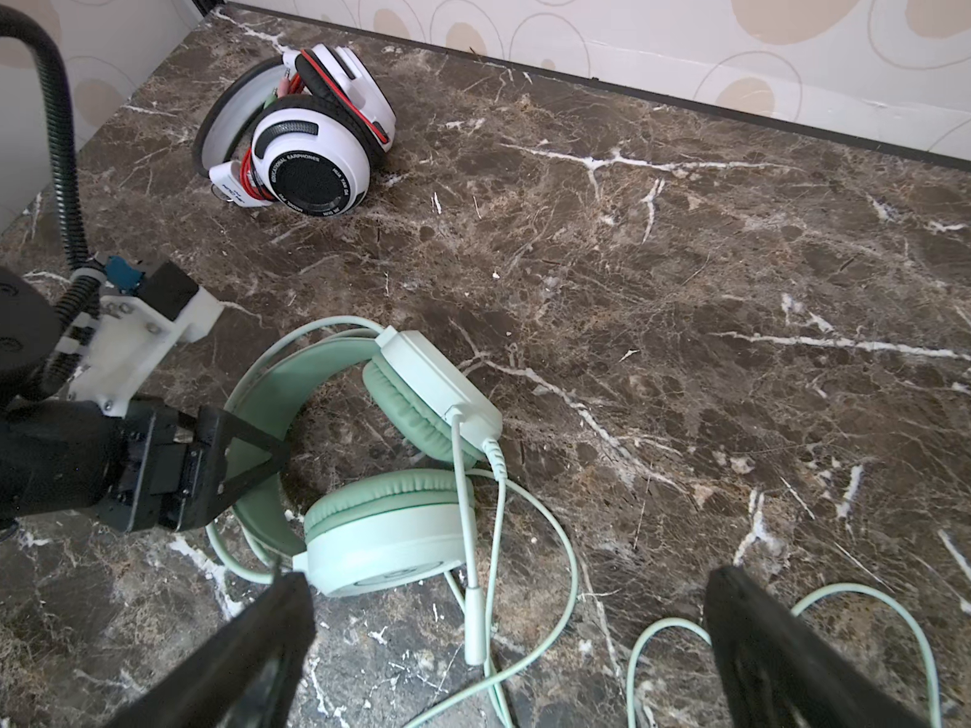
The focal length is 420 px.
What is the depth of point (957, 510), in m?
0.27
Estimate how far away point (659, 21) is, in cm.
41.2
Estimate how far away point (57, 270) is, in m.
0.45
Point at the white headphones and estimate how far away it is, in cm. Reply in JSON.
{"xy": [321, 141], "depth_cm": 34.9}
